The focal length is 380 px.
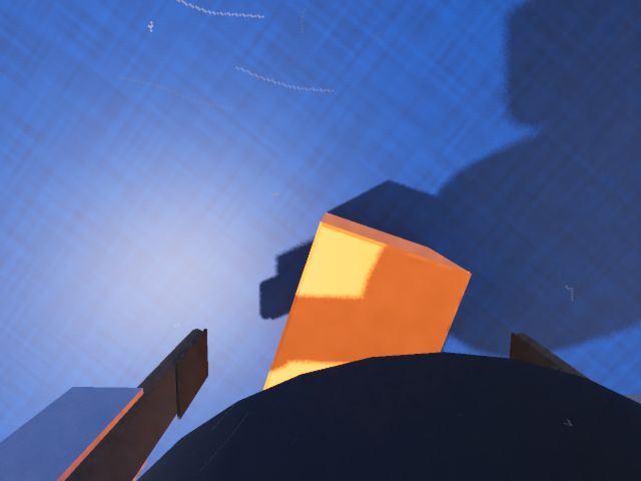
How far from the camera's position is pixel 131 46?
13.6 centimetres

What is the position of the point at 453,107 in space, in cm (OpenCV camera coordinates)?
(4.6, -4.6, 13.3)

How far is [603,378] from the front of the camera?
0.469 feet

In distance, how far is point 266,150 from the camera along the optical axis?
13.8cm

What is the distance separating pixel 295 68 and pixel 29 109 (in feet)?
0.326

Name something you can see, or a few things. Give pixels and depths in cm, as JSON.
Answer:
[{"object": "block", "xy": [366, 301], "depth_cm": 9.5}]

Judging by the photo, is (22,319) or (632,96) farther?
(22,319)

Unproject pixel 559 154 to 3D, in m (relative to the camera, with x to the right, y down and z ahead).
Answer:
(0.084, -0.030, 0.134)

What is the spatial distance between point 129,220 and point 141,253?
0.013 metres

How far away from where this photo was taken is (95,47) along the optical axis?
0.447 ft

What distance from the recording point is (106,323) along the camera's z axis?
0.489 feet

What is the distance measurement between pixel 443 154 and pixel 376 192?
2.7cm

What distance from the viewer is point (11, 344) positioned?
0.152 m

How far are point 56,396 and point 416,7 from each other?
0.659 ft

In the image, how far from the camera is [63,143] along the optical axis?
5.56 inches

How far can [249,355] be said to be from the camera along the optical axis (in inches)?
5.83
